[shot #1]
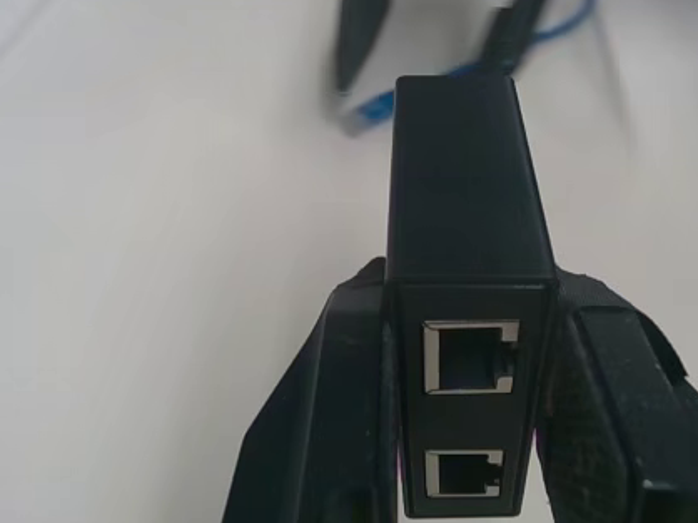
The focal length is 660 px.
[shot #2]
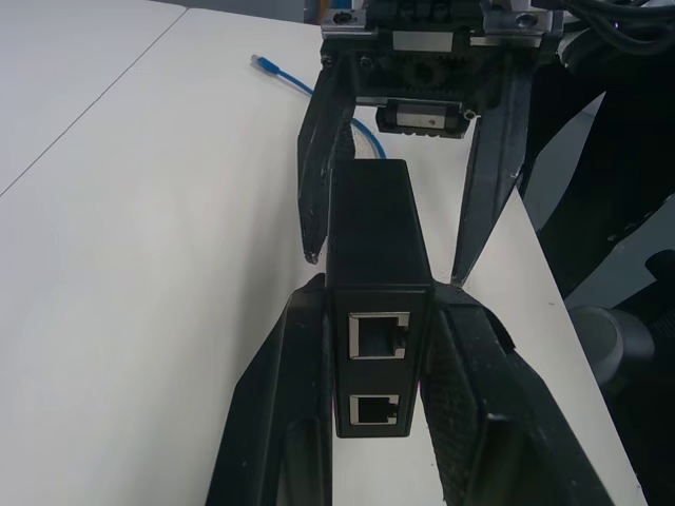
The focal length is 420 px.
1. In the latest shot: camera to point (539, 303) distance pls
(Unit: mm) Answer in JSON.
{"value_mm": 283}
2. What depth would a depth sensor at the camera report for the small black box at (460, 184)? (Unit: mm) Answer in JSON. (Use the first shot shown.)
{"value_mm": 88}
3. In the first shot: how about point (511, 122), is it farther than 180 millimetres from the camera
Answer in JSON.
{"value": false}
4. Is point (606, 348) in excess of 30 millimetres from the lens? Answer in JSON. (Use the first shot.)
{"value": true}
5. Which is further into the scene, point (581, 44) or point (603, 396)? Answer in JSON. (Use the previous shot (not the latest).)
{"value": "point (581, 44)"}
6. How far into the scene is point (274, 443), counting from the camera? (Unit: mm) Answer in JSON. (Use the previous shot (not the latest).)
{"value_mm": 65}
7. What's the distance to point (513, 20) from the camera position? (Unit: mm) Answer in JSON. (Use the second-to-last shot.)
{"value_mm": 258}
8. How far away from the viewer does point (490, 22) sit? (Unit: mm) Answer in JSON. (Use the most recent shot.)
{"value_mm": 123}
